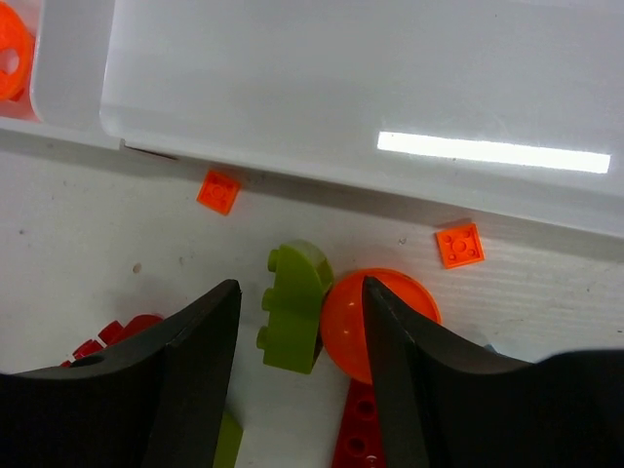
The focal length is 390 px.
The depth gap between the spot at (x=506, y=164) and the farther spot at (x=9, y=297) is 5 centimeters.
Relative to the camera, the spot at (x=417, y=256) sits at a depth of 17 centimeters.
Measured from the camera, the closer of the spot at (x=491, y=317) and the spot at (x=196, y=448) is the spot at (x=196, y=448).
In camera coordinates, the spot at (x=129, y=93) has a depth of 18 centimeters.
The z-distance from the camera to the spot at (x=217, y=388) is 12 centimeters.
